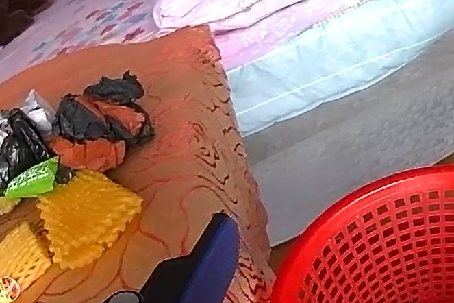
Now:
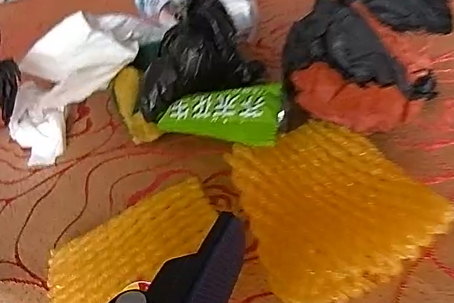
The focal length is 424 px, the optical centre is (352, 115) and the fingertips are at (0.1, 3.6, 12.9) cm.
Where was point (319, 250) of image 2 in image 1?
[73, 235]
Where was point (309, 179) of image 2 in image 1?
[73, 204]
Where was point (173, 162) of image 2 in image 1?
[20, 220]
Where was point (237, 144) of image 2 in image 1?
[39, 195]
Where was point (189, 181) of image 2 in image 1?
[23, 223]
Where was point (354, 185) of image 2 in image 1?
[93, 200]
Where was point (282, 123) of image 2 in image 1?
[58, 177]
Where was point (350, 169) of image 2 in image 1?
[92, 192]
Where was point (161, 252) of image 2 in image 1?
[13, 265]
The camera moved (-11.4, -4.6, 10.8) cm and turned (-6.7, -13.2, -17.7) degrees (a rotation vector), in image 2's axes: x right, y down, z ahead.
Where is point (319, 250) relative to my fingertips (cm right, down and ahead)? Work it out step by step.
Same point in image 1: (73, 235)
Lens distortion: large, but it has little effect on this depth
Corrected for the turn = (73, 235) rotated by (6.7, 13.2, 17.7) degrees = (186, 109)
Parallax in y = 109 - 250 = -141 px
Pixels from centre = 109 - 115 = -6 px
Depth = (focal length · move down - pixels from centre · move ahead) / parallax = (424 · (-4.6) - (-6) · 10.8) / (-141) = (-1950.4 - (-64.8)) / (-141) = -1885.6 / (-141) = 13.4 cm
Right of the camera = (x - centre x) · depth / focal length = (319 - 352) · 13.4 / 424 = -1.0 cm
Down from the camera = (y - centre y) · depth / focal length = (250 - 115) · 13.4 / 424 = 4.3 cm
Offset = (right, down, depth) - fingertips = (-1.0, 4.3, 13.4) - (0.1, 3.6, 12.9) = (-1.1, 0.7, 0.5) cm
Is that point where the fingertips would close? yes
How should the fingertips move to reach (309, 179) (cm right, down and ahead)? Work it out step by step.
Same point in image 1: (73, 204)
Lens distortion: too large to triangulate
Estimated depth ≈ 15.8 cm
Right of the camera = (x - centre x) · depth / focal length = (309 - 352) · 15.8 / 424 = -1.6 cm
Down from the camera = (y - centre y) · depth / focal length = (179 - 115) · 15.8 / 424 = 2.4 cm
Offset = (right, down, depth) - fingertips = (-1.6, 2.4, 15.8) - (0.1, 3.6, 12.9) = (-1.7, -1.2, 2.9) cm
Is that point where the fingertips would close? no
